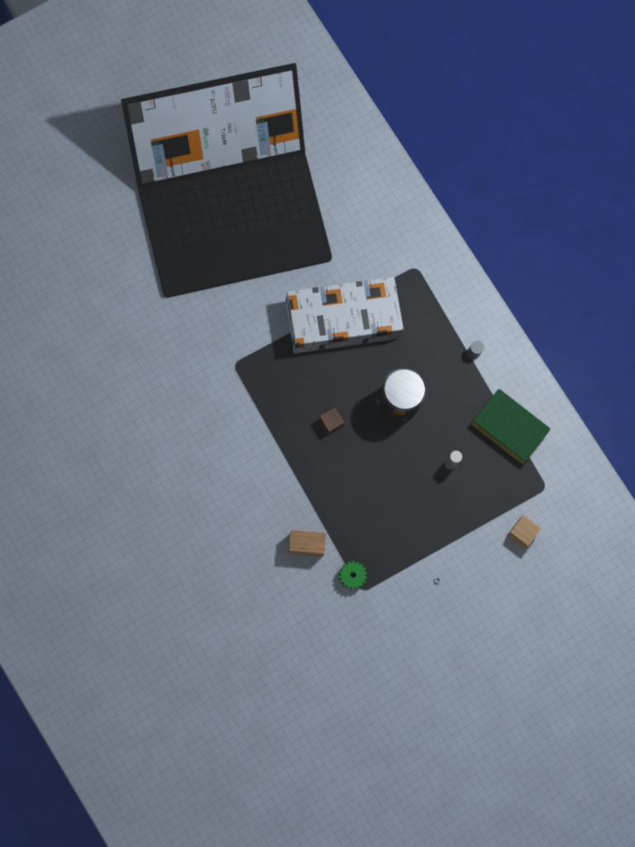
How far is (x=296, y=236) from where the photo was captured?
304.9cm

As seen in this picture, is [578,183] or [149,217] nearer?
[149,217]

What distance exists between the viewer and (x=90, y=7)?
10.228ft

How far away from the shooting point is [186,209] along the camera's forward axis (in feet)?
9.987

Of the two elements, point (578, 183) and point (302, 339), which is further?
point (578, 183)

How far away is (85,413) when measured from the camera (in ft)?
9.756

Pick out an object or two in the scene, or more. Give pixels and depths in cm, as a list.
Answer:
- block (523, 532): 294.7 cm
- laptop (226, 180): 305.8 cm

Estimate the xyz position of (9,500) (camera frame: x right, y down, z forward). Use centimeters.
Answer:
(-51.5, 12.8, 293.6)

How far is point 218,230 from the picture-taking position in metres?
3.040

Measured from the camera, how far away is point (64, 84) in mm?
3086

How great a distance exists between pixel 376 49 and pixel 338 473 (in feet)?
4.571

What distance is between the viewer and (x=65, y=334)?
2998mm

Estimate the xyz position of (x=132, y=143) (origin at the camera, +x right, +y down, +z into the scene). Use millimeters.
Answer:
(-313, -475, 2977)

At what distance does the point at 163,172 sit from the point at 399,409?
59.0 cm

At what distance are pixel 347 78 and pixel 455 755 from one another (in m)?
1.198

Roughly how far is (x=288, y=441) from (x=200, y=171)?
0.497 meters

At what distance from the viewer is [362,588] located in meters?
2.947

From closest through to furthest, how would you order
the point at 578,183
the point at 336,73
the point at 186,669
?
the point at 186,669 → the point at 336,73 → the point at 578,183
